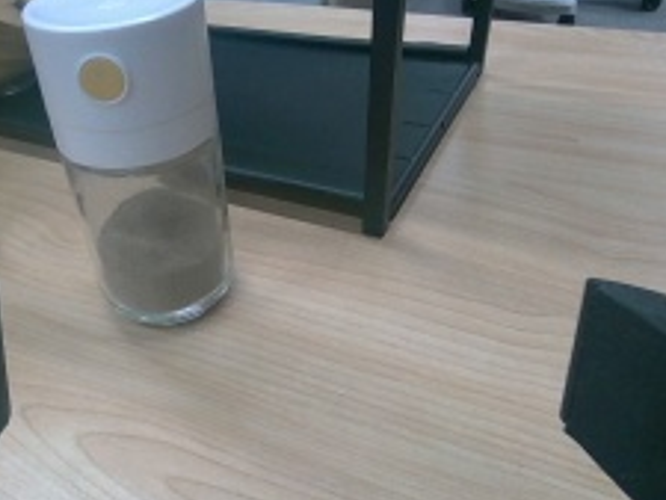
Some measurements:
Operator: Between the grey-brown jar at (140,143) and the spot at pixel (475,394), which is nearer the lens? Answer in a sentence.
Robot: Of the spot at pixel (475,394) and the grey-brown jar at (140,143), nearest the camera position is the grey-brown jar at (140,143).
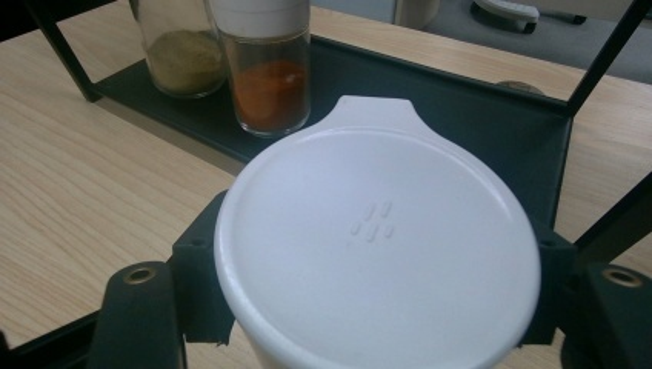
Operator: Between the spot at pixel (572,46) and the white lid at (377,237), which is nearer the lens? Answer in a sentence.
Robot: Of the white lid at (377,237) and the spot at pixel (572,46), nearest the camera position is the white lid at (377,237).
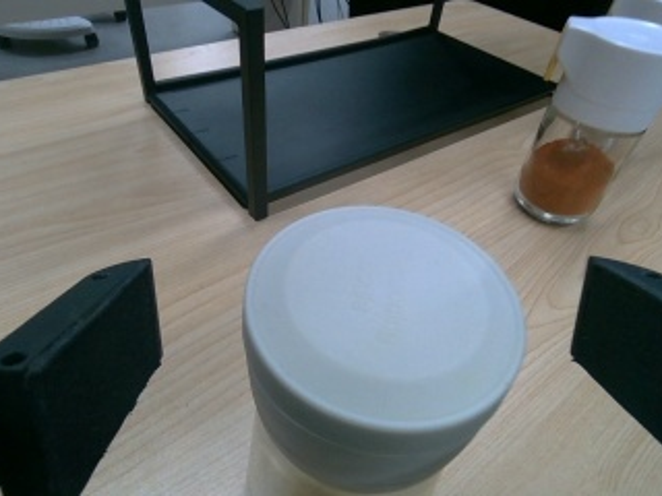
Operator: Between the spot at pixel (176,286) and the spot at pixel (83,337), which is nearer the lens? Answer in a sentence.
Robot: Of the spot at pixel (83,337) and the spot at pixel (176,286), nearest the camera position is the spot at pixel (83,337).
